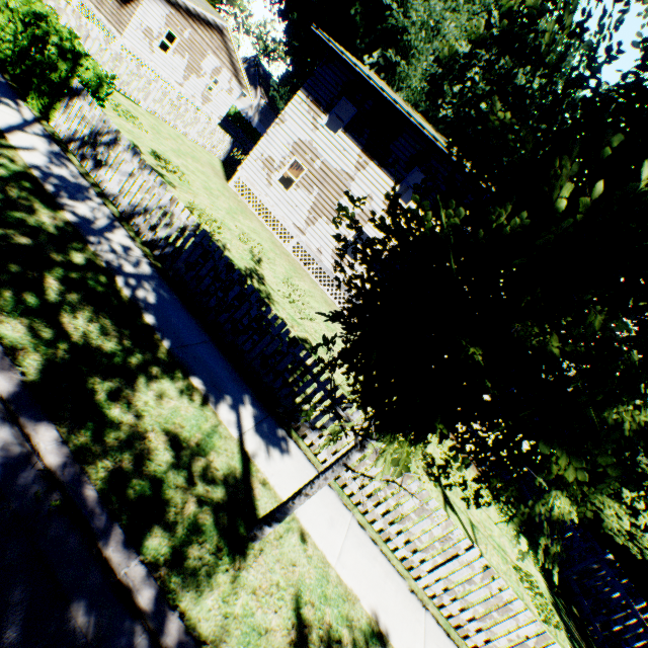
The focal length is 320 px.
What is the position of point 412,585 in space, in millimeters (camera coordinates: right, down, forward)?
(1481, 4377, 5418)

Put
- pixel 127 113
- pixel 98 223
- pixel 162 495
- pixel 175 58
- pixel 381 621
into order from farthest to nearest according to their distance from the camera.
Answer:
1. pixel 175 58
2. pixel 127 113
3. pixel 98 223
4. pixel 381 621
5. pixel 162 495

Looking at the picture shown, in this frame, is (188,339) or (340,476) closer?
(188,339)

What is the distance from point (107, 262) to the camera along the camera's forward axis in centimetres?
555

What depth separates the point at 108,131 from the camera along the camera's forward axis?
707 cm

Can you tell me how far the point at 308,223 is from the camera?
648 inches

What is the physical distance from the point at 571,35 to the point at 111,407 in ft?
17.3

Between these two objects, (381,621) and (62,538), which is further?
(381,621)

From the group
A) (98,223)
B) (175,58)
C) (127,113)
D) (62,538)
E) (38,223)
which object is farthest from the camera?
(175,58)

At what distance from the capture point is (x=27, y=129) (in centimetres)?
669

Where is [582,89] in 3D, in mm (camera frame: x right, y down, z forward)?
(2378, -2155, 2979)

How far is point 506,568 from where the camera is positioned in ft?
29.5

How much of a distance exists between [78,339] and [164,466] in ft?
6.36

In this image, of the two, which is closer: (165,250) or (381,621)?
(381,621)

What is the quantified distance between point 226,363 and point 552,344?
5.04m

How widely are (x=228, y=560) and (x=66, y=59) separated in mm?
10118

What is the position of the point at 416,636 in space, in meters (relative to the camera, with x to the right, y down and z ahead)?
(1.35, 4.54, 4.71)

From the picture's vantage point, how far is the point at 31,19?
24.3ft

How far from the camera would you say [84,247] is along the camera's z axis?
5.38m

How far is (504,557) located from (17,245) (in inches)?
522

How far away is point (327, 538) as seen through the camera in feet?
15.7

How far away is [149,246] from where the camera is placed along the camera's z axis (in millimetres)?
6941

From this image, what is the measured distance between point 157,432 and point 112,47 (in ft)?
55.1
